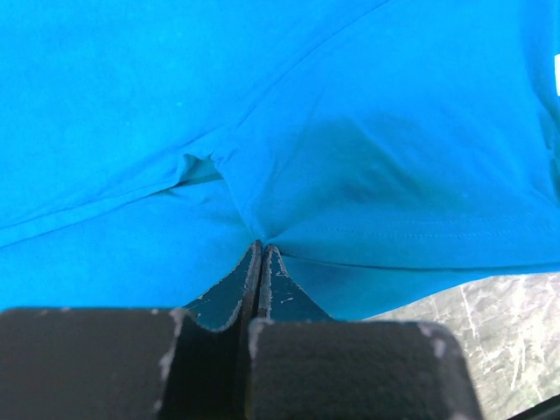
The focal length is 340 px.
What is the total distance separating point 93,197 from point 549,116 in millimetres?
274

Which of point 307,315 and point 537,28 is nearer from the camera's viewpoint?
point 307,315

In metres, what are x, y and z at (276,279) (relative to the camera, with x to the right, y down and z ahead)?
(-0.001, 0.020, 0.102)

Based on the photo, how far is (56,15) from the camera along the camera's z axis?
0.16m

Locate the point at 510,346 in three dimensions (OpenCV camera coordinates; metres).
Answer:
(0.171, 0.099, 0.249)

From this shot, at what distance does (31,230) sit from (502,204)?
0.874 ft

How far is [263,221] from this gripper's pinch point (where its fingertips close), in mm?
38

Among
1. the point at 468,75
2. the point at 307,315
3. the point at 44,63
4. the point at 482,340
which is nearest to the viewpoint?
the point at 307,315

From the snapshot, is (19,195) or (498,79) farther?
(498,79)

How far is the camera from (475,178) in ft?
0.67

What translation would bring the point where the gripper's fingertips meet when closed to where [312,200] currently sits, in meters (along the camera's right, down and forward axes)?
(0.025, -0.024, 0.041)

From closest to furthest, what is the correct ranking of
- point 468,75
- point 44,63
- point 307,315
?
point 307,315 → point 44,63 → point 468,75

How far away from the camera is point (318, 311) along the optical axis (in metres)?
0.08

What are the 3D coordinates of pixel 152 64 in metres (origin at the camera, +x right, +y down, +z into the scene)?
(-0.063, -0.074, 0.170)

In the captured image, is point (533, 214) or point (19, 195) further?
point (533, 214)

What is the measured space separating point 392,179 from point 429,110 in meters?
0.04

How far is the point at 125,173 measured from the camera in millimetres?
174

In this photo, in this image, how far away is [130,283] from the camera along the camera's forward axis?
0.18 meters

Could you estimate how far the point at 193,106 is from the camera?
176 millimetres

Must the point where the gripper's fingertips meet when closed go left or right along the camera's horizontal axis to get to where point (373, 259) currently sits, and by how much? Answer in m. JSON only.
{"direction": "right", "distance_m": 0.060}

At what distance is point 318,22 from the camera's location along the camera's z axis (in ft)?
0.58

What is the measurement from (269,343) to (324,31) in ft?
0.61

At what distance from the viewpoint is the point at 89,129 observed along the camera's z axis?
0.553ft

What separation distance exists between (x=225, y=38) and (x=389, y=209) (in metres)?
0.13

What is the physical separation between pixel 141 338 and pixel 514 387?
318 mm

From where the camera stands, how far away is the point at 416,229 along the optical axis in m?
0.20

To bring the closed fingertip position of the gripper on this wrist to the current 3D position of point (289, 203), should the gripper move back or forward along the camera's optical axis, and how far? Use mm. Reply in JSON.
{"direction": "forward", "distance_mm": 38}
